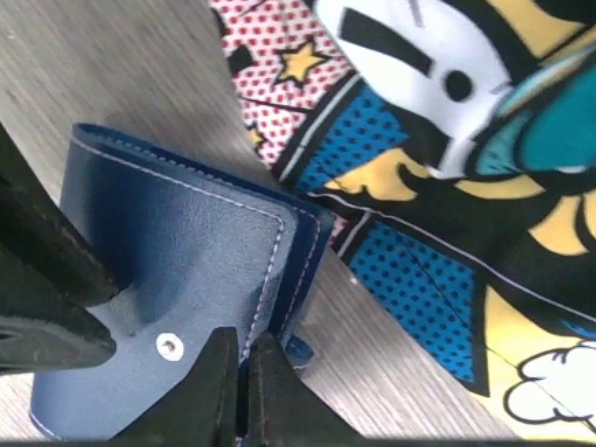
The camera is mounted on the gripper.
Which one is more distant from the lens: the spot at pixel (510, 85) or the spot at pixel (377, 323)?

The spot at pixel (377, 323) is farther.

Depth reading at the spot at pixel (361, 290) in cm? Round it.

The depth is 18cm.

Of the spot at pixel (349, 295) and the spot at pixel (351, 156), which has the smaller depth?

That would be the spot at pixel (351, 156).

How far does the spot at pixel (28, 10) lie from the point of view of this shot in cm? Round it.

Close to 17cm.

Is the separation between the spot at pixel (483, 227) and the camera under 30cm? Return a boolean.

True

